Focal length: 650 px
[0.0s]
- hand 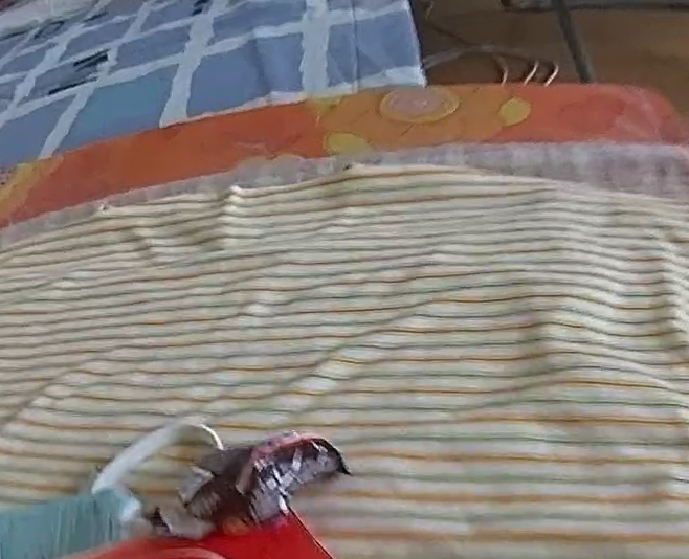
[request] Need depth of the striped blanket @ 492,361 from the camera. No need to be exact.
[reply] Looks like 29cm.
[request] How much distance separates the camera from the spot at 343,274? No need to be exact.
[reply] Roughly 34cm from the viewpoint.
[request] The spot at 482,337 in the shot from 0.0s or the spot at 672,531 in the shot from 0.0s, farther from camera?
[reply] The spot at 482,337 in the shot from 0.0s, I'd say.
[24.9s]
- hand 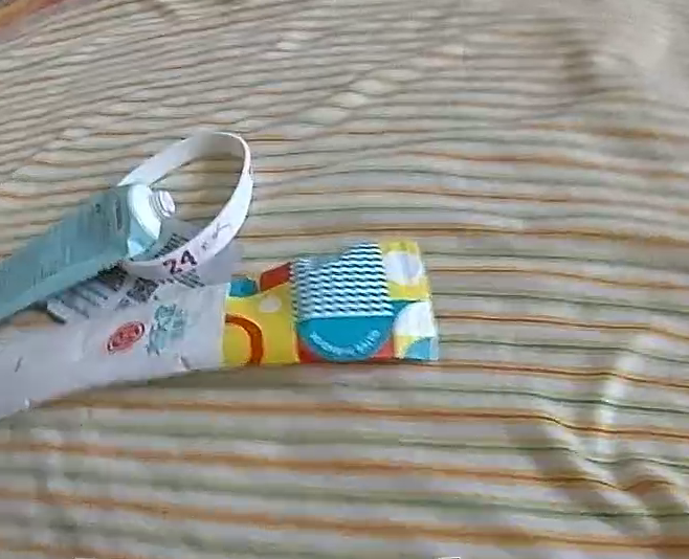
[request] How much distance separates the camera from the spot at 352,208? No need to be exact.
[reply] The depth is 24cm.
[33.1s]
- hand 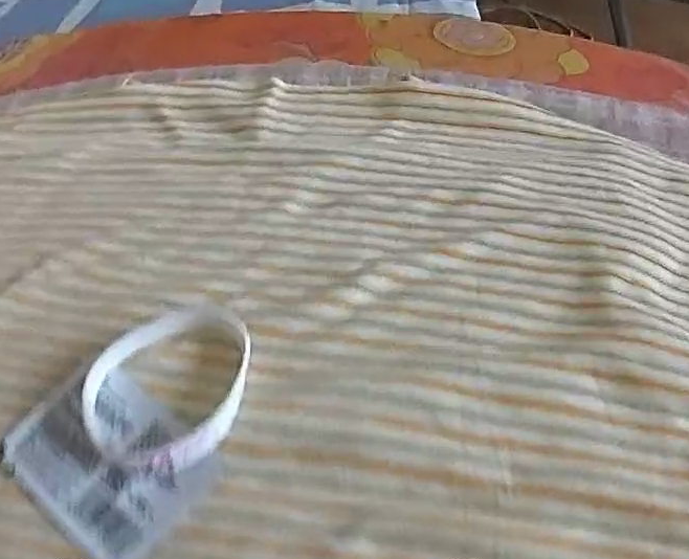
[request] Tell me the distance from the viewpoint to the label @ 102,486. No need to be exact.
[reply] It's about 21cm away.
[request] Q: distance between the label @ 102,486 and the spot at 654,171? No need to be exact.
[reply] The distance is about 31cm.
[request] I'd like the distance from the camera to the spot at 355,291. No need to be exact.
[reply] The spot at 355,291 sits about 27cm away.
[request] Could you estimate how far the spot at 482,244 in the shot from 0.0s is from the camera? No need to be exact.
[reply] 34cm, roughly.
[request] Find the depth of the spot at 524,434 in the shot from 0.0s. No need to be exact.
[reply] Approximately 26cm.
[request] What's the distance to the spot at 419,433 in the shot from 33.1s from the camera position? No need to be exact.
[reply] Approximately 22cm.
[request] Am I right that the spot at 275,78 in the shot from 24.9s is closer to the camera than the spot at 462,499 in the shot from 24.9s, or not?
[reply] no
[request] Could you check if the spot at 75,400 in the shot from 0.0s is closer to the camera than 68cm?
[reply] yes
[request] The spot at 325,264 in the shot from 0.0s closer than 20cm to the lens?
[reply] no
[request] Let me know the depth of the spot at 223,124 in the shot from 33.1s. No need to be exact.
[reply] 36cm or so.
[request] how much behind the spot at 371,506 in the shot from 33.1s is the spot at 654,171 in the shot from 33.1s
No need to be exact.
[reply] It's 12cm deeper.
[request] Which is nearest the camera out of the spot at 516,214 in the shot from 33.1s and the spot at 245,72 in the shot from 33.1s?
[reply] the spot at 516,214 in the shot from 33.1s
